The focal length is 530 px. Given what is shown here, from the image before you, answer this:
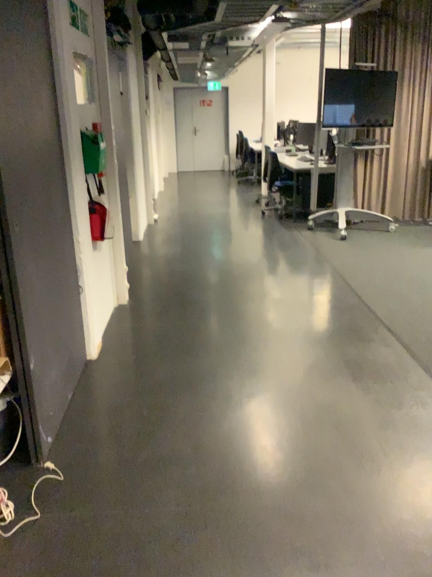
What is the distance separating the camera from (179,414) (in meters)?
2.74

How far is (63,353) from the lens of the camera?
2.65 meters

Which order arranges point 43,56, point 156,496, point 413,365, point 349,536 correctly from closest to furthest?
point 349,536 < point 156,496 < point 43,56 < point 413,365

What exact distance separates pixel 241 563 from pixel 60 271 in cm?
158

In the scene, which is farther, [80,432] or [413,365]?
[413,365]

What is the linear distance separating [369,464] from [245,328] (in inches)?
64.3

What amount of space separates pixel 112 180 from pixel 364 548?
9.83ft

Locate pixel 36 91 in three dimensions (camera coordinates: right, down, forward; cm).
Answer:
(-80, -88, 235)

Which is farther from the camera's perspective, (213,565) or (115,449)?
(115,449)

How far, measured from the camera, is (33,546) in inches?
75.4

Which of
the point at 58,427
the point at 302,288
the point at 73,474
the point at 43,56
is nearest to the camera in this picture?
the point at 73,474

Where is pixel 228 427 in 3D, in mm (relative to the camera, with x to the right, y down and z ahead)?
(63, 685, 2615)

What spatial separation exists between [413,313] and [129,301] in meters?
2.26

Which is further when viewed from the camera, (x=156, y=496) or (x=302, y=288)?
(x=302, y=288)

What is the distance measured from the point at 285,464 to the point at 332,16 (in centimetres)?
350

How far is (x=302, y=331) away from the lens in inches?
148

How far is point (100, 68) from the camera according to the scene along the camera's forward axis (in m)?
3.51

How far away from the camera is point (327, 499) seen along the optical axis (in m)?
2.12

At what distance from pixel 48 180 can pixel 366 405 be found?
1.96 meters

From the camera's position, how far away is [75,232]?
296 cm

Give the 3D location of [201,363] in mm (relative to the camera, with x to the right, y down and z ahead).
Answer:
(-90, 464, 3291)

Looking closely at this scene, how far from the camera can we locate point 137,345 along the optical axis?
3562 millimetres

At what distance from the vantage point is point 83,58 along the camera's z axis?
3.13 m
